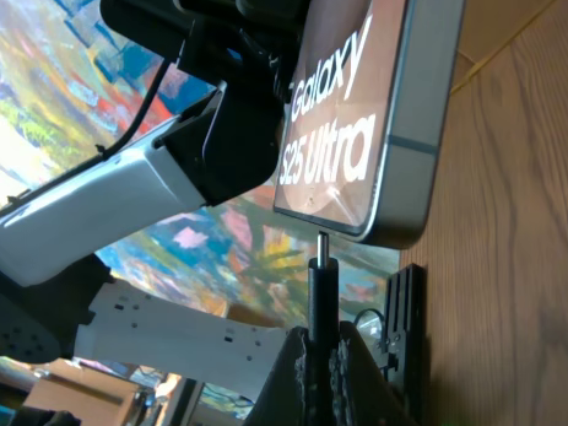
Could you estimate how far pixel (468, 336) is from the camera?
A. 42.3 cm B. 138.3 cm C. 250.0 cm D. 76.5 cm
A
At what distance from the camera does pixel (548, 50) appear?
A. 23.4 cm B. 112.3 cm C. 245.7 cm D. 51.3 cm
D
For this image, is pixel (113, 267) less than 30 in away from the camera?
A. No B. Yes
A
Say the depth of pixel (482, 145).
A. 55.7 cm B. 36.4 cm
A
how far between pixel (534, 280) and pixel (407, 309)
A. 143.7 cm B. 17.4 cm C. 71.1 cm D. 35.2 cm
B
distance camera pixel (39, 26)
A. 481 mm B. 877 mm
B
